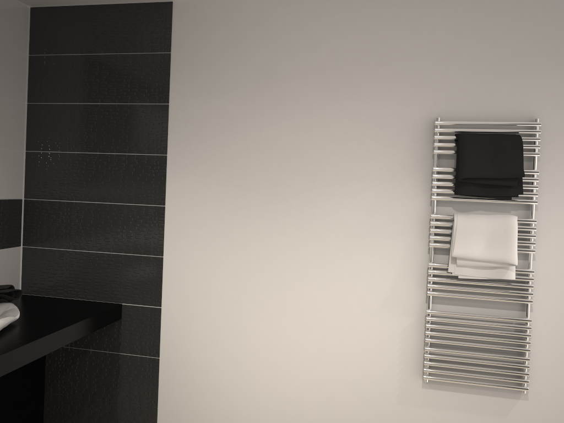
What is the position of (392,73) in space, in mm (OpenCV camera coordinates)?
(552, -607, 2429)

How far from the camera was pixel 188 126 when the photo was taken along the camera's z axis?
2.65 meters

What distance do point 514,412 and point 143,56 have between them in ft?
8.62

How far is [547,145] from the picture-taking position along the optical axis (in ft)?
7.51

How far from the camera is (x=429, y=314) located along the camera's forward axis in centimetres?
238

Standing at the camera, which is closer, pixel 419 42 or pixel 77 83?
pixel 419 42

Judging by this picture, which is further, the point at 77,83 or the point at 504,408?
the point at 77,83

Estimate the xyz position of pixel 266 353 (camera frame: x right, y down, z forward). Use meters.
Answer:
(-0.08, 0.83, 2.57)

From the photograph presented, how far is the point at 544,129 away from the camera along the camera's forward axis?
229 cm

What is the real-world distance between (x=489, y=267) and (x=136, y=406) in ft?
6.62

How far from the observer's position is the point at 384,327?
245 cm

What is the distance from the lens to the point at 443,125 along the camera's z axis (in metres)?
2.38

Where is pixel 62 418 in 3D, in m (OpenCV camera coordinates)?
(-1.27, 1.29, 2.82)

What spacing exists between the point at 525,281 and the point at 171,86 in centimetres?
205

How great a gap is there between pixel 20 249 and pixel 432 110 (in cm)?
243

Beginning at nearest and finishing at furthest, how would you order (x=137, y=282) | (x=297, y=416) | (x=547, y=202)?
(x=547, y=202) < (x=297, y=416) < (x=137, y=282)

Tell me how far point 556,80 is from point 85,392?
2968mm

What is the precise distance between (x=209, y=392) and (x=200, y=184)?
3.69 ft

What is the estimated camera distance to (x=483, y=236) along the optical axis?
226cm

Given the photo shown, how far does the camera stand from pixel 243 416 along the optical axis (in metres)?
2.60

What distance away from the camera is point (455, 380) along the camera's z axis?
234cm

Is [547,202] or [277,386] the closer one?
[547,202]

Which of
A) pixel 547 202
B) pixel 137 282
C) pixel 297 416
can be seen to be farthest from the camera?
pixel 137 282
